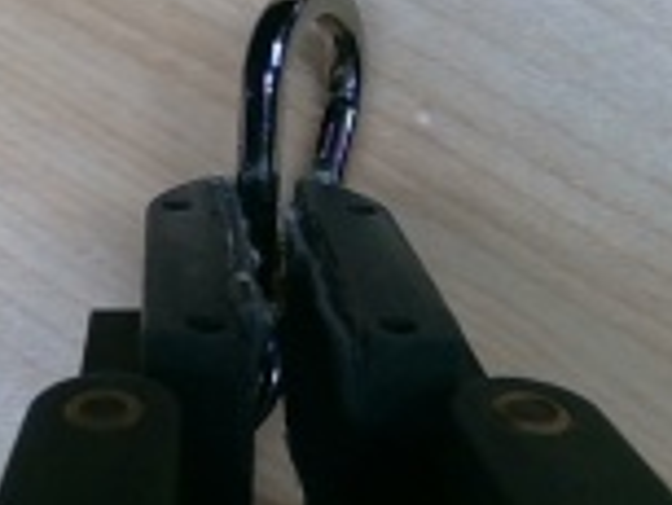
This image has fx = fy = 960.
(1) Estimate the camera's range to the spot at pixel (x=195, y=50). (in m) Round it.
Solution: about 0.11 metres
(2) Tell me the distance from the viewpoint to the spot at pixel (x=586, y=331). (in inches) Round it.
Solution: about 5 inches
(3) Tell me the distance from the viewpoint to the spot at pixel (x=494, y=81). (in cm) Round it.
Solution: about 12 centimetres
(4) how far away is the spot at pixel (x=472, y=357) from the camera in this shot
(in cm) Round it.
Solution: about 8 centimetres
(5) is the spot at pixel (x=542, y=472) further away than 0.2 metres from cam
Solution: no
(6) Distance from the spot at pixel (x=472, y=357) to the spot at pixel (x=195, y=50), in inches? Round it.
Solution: about 2 inches
